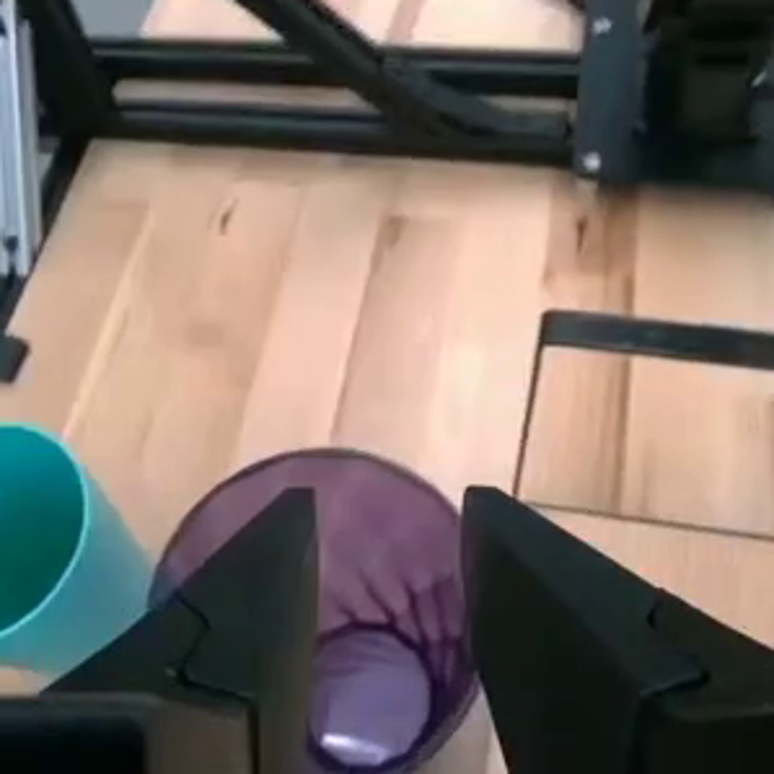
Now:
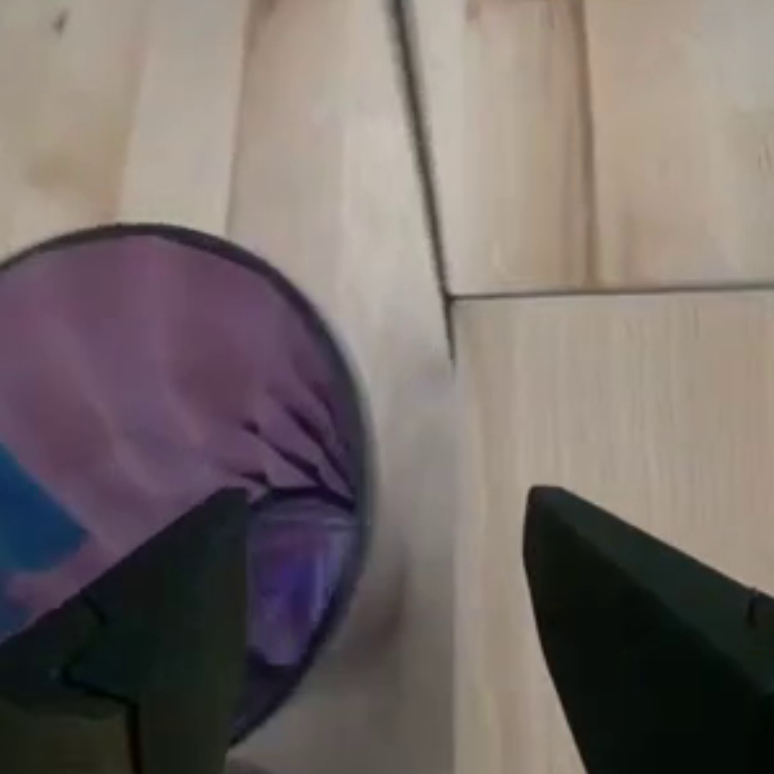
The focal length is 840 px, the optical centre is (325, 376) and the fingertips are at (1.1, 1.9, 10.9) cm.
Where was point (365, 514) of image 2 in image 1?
[445, 674]
